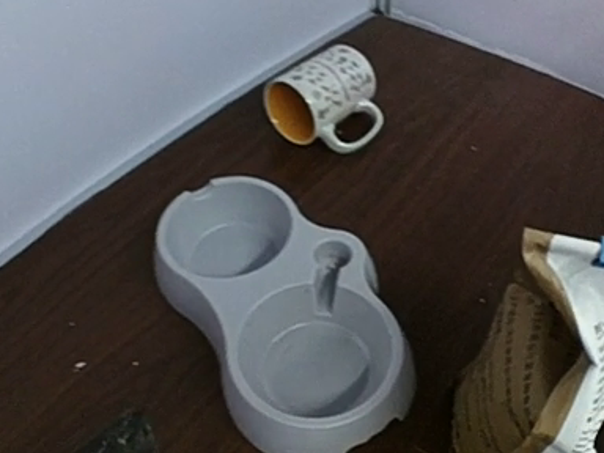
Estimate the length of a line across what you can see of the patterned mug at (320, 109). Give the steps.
Real size ≈ 13.5 cm
Edges: (278, 132), (374, 82)
Size in pixels = √((374 - 278)² + (132 - 82)²) = 108 px
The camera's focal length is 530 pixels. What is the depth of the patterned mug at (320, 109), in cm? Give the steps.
Distance = focal length × real size / size in pixels = 530 × 13.5 / 108 = 66.2 cm
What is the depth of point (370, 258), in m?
0.48
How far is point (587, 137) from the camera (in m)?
0.69
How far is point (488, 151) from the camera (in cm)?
65.7
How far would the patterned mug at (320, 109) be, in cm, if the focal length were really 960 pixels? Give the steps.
Distance = focal length × real size / size in pixels = 960 × 13.5 / 108 = 120.0 cm
